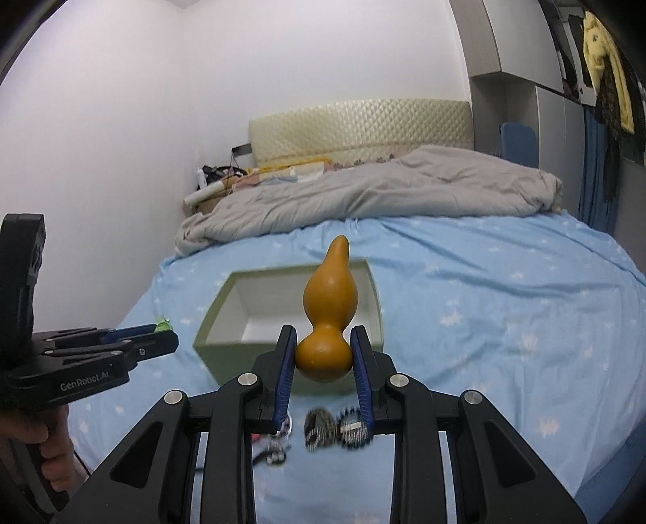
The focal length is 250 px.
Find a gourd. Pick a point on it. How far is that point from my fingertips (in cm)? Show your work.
Where the fingertips would meet: at (322, 338), depth ≈ 12.9 cm
Gourd: at (324, 357), depth ≈ 10.2 cm
Ahead = object depth - fingertip depth = 10.2 - 12.9 = -2.7 cm
Right of the fingertips ≈ 0.0 cm
Down from the fingertips ≈ 0.1 cm
Straight-line distance = sqrt(ahead^2 + right^2 + down^2) = sqrt((-2.7)^2 + 0.0^2 + 0.1^2) = 2.7 cm
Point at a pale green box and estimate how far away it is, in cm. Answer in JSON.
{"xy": [241, 326], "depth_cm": 43.8}
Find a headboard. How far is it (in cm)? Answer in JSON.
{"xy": [351, 132], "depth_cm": 161.6}
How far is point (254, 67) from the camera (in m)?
1.43
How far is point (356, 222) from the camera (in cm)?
77.8
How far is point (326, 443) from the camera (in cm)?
24.7
